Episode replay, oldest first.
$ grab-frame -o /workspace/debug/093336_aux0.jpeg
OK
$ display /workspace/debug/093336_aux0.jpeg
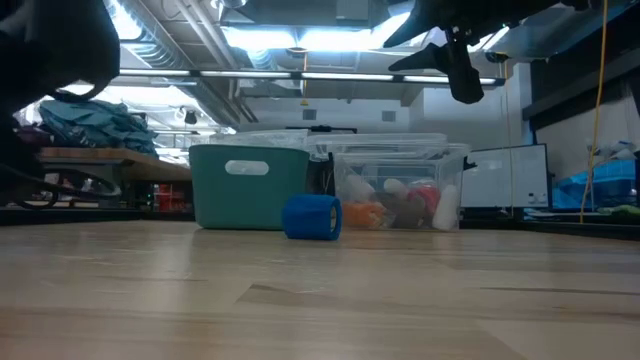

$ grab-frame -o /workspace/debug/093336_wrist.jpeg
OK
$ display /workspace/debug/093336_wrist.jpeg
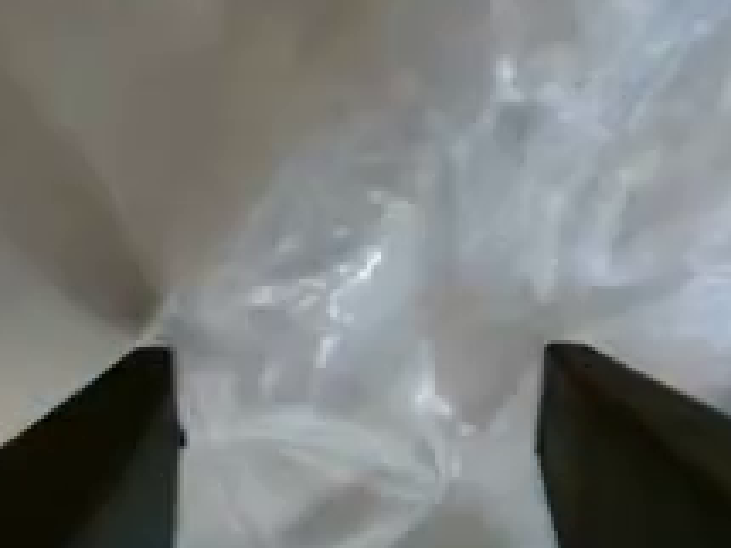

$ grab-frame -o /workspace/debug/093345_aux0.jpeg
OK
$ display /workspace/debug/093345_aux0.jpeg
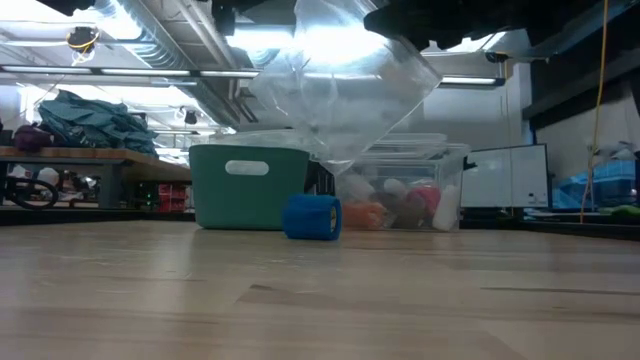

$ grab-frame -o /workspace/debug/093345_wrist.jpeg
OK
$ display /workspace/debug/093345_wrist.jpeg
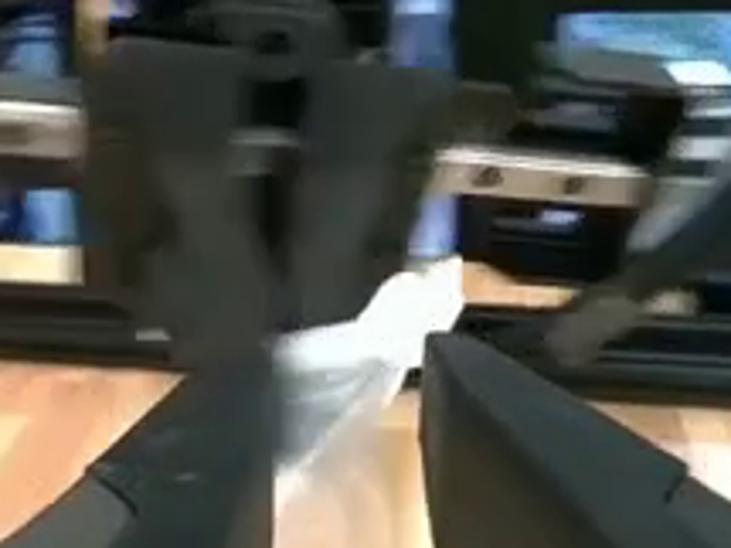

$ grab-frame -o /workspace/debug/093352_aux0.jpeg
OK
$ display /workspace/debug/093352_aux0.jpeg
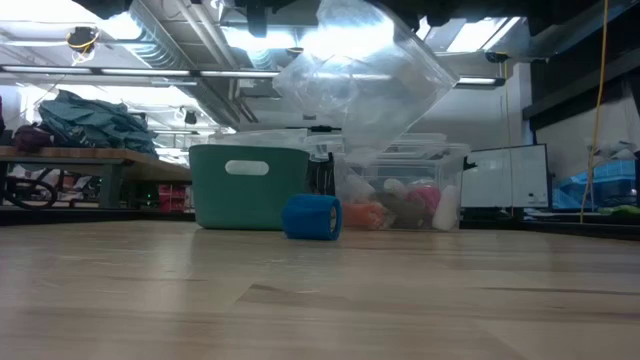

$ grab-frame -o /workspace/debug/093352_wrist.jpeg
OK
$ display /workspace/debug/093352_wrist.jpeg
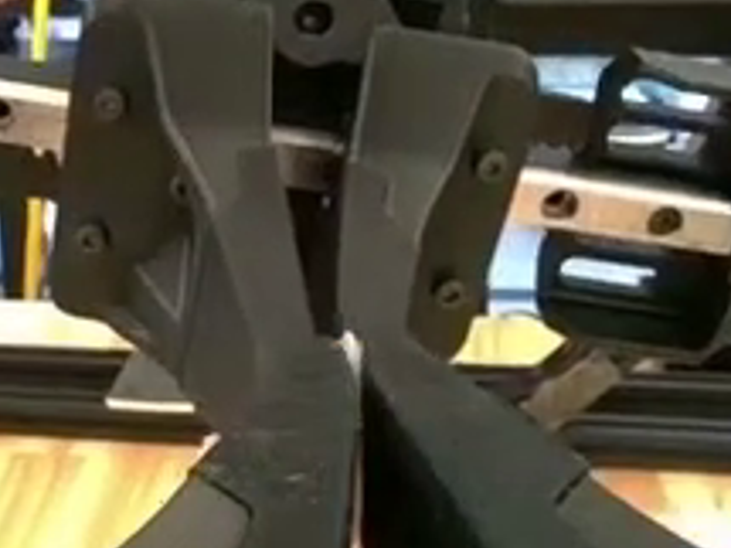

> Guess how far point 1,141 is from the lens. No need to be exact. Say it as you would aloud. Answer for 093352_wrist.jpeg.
one hundred eighty-six millimetres
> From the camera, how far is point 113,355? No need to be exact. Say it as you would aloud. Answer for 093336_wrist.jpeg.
one hundred twenty-one millimetres
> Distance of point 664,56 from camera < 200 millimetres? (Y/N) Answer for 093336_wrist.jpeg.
Y
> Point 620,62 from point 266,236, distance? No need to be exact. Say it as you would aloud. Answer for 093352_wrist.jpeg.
eighty-four millimetres
